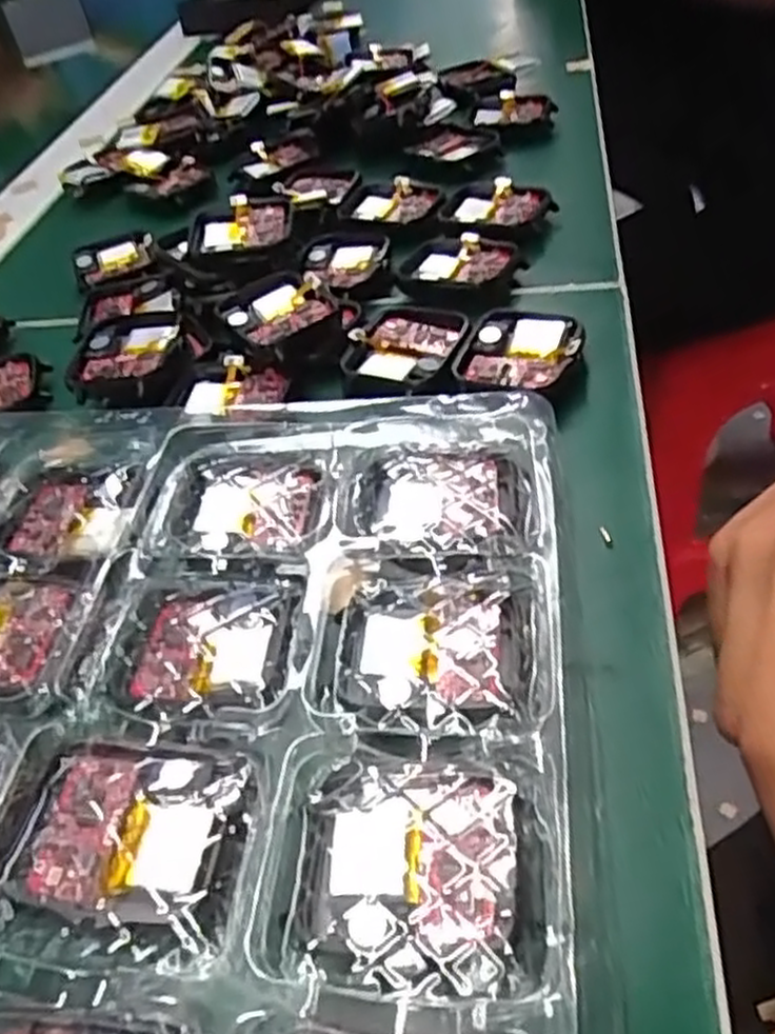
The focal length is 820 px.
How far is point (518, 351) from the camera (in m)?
0.267
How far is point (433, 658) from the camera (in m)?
0.185
